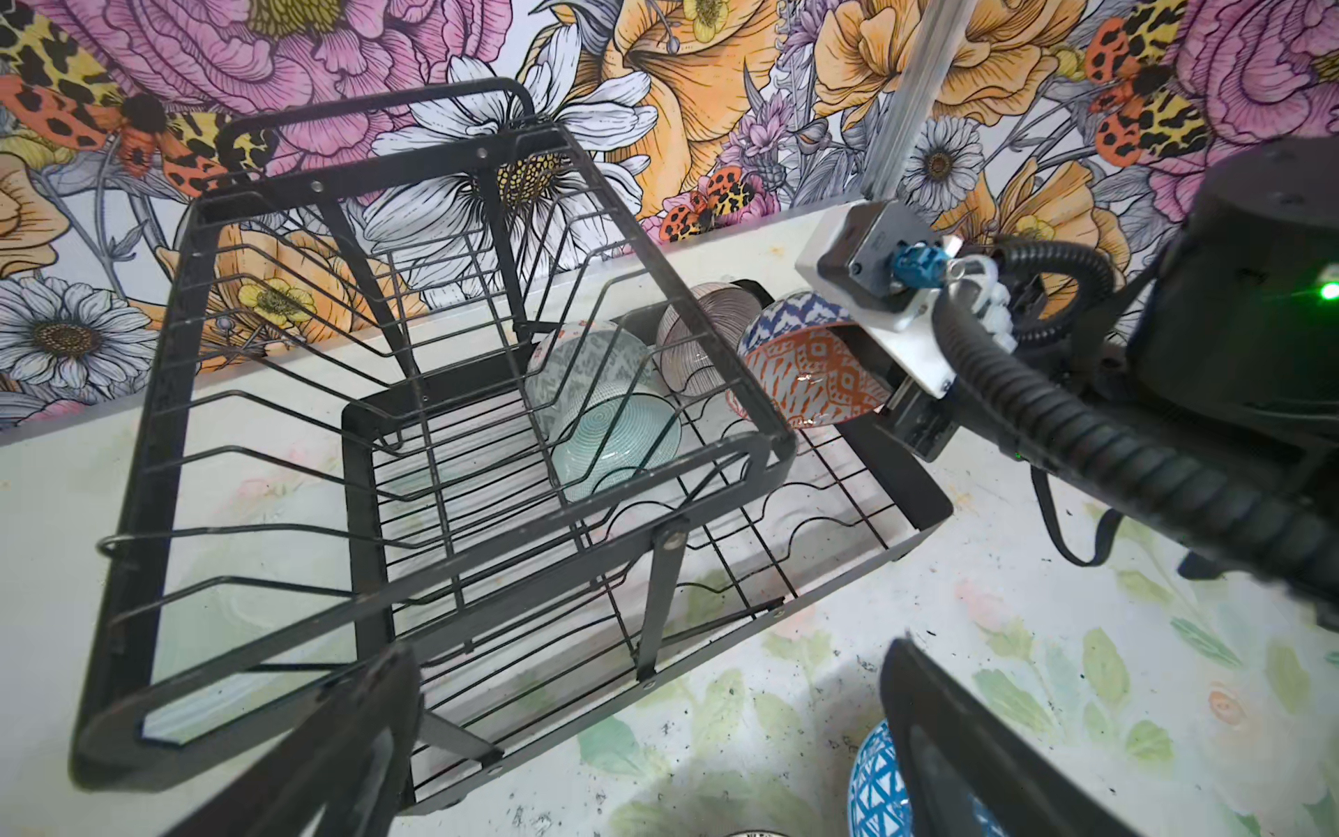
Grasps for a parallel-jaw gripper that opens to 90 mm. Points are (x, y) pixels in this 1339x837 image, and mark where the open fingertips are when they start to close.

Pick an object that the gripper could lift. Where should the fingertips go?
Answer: [[773, 574], [807, 633]]

